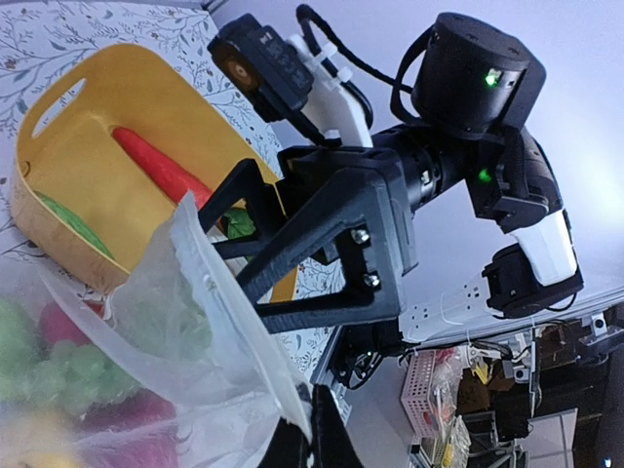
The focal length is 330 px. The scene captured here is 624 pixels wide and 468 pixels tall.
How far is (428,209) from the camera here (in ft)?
2.336

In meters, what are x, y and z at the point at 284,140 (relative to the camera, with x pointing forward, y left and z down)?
(0.700, 0.054, -0.192)

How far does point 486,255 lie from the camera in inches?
28.13

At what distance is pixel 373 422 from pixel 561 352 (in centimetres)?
393.5

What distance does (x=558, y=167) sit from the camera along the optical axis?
0.532m

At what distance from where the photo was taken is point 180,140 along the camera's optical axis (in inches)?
14.51

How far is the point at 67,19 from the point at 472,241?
0.871 meters

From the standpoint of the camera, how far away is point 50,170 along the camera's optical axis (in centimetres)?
26.5

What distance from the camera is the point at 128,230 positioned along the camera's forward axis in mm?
334

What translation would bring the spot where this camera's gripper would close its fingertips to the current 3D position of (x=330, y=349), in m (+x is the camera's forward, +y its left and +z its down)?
(0.506, -0.039, 0.174)

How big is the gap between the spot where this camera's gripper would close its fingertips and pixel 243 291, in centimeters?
4.4

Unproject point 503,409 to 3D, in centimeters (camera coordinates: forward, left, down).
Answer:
(308.0, -230.2, 212.1)

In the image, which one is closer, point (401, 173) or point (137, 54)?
point (401, 173)

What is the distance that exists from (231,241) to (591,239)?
76.6 centimetres

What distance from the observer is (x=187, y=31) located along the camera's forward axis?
51.9 centimetres

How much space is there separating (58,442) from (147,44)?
0.531 m

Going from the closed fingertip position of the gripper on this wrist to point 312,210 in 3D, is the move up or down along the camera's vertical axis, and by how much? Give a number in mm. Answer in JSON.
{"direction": "up", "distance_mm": 59}

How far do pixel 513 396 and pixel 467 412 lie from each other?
0.606 m

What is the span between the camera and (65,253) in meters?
0.201

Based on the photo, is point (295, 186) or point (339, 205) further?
point (295, 186)

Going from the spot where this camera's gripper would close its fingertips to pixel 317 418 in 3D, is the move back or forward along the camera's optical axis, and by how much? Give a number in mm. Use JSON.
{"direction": "back", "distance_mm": 20}

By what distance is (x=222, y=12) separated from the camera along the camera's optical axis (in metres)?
0.623

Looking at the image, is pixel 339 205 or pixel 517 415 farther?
pixel 517 415

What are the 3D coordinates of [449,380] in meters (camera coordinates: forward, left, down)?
(0.764, -0.372, 0.399)

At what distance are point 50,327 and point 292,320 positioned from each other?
207 millimetres

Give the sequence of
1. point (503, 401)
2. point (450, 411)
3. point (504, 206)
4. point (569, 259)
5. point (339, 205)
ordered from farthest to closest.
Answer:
point (503, 401) > point (450, 411) > point (569, 259) > point (504, 206) > point (339, 205)

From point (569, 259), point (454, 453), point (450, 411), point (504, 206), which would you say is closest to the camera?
point (504, 206)
